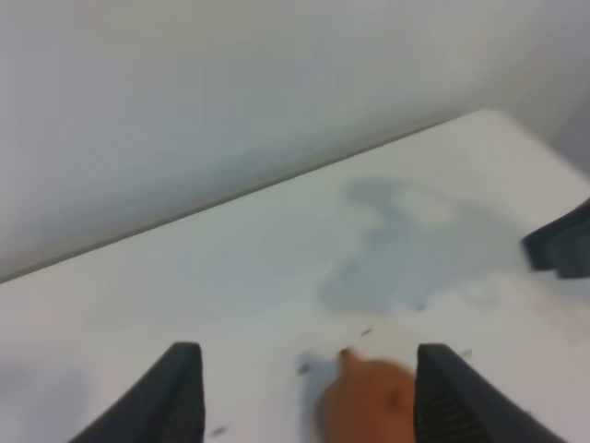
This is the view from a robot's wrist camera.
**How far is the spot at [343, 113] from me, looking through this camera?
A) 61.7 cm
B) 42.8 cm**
A

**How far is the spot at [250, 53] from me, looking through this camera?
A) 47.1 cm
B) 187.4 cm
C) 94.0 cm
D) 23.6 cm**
A

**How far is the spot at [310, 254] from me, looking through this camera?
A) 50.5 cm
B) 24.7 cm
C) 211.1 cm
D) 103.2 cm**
A

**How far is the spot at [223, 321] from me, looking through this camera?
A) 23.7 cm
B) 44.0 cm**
B

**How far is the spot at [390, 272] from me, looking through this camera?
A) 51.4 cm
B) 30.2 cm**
A

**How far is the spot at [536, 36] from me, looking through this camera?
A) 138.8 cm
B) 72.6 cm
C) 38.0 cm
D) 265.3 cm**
B

